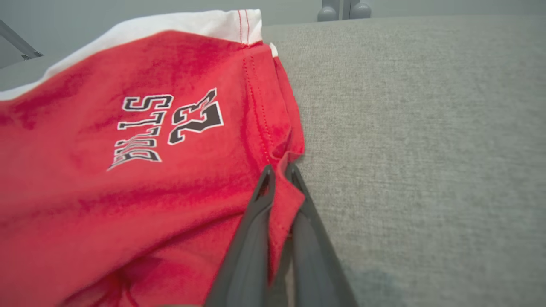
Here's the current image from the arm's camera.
### Compute the depth of the point at (339,136) in camera coordinates.
[A] 22.2 cm [B] 2.7 cm [C] 11.0 cm [D] 5.4 cm
C

### Which is farther out, the point at (428,215) or the point at (354,14)?
[A] the point at (428,215) [B] the point at (354,14)
B

### 20 cm — is the point at (99,101) closer than that to the camera?
[A] Yes [B] No
A

### the camera and the point at (54,74) less than 20 cm apart?
[A] No [B] Yes
B

### What's the z-distance of the point at (162,241) from the camera?
[A] 8.2 cm [B] 15.9 cm
A

